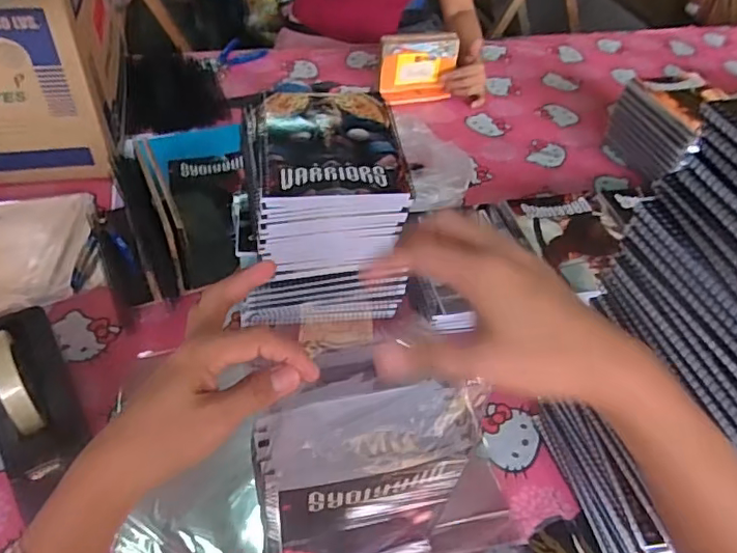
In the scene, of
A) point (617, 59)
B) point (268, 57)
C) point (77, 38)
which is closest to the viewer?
point (77, 38)

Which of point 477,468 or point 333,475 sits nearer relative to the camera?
point 333,475

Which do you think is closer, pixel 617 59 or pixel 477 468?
pixel 477 468

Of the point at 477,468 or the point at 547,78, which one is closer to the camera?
the point at 477,468

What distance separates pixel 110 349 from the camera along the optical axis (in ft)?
2.323

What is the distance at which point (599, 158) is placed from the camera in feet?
3.574

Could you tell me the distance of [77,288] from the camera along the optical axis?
2.533 ft

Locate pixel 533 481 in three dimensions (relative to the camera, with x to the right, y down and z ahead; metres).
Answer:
(0.180, 0.224, 0.631)

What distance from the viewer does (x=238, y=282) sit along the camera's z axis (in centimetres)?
39.7

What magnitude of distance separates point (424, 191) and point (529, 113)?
469mm

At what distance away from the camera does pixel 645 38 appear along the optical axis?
1.525 meters

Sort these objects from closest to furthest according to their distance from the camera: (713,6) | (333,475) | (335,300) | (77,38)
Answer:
(333,475) < (335,300) < (77,38) < (713,6)

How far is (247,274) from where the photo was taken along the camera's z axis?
40.4cm

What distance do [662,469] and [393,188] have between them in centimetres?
36.8

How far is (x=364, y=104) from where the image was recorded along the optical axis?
696mm

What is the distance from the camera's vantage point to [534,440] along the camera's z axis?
2.182ft

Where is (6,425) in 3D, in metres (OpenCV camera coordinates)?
(-0.339, 0.140, 0.541)

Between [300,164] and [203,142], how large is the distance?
0.442 metres

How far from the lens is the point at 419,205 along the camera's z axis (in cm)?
85.7

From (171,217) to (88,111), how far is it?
0.899ft

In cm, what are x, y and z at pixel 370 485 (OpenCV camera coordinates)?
(0.2, 15.4, 42.7)

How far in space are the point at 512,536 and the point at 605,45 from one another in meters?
1.310

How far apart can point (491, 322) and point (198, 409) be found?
17.0 centimetres
